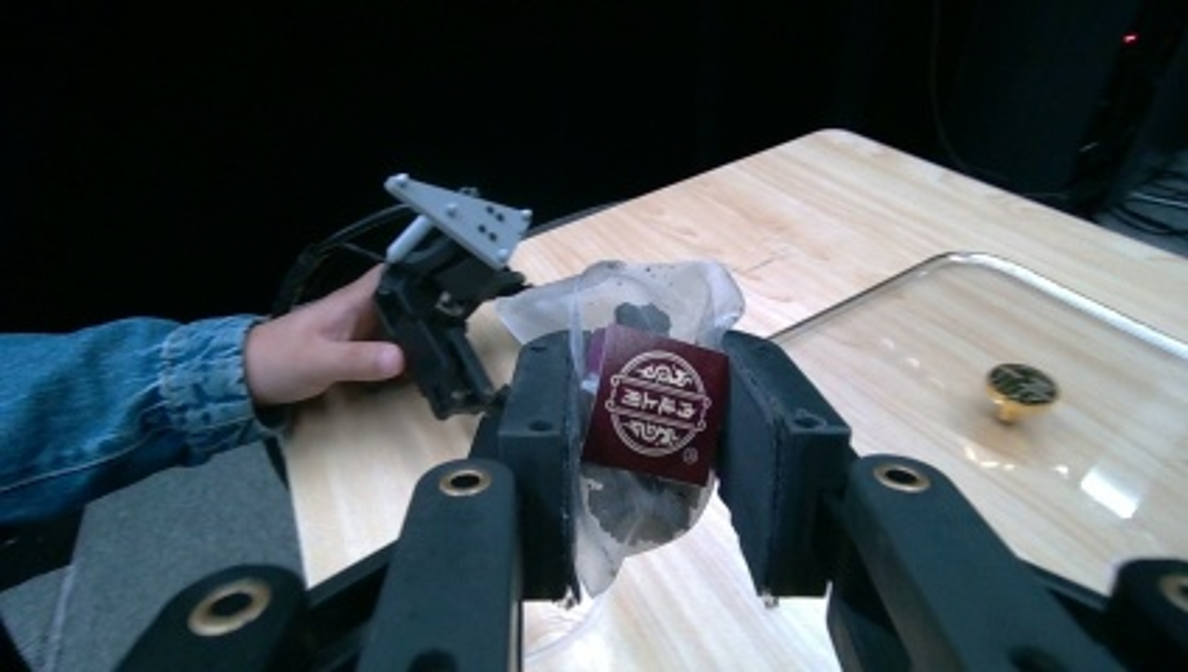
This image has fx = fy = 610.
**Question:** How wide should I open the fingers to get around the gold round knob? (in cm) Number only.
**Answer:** 3.4

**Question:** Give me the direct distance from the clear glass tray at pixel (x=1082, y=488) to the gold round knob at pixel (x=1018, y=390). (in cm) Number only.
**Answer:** 5.5

